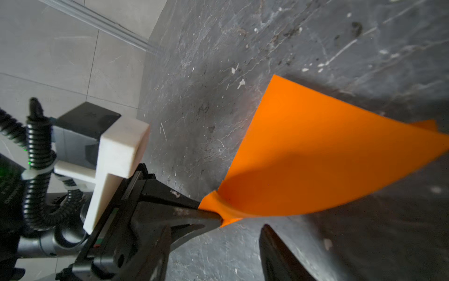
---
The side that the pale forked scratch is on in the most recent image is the right.
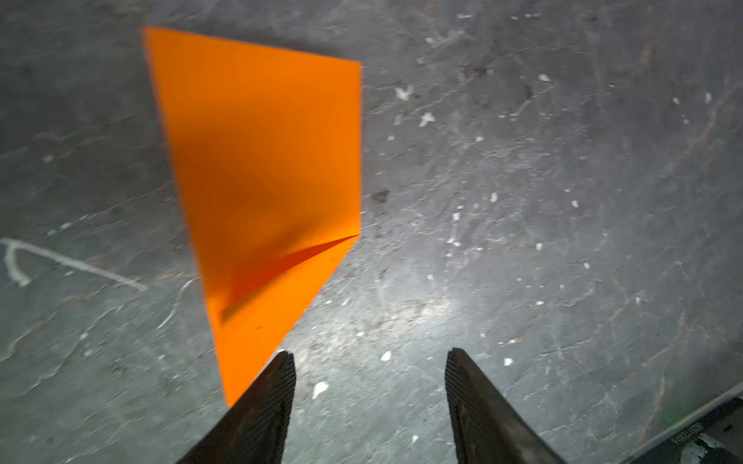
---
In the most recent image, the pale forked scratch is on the left.
